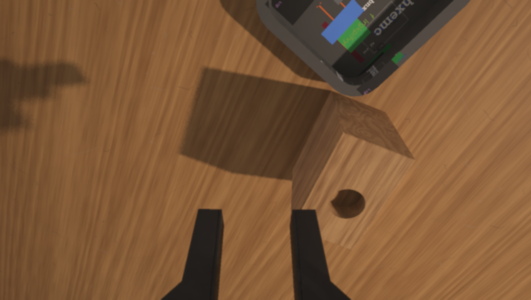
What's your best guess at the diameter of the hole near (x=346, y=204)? approx. 0.8 inches
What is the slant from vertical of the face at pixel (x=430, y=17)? approx. 1°
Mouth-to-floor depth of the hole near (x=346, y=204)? approx. 0.4 inches
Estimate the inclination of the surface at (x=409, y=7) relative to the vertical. approx. 90°
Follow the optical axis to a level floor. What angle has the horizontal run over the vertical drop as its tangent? approx. 28°
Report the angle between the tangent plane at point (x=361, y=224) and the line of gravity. approx. 90°
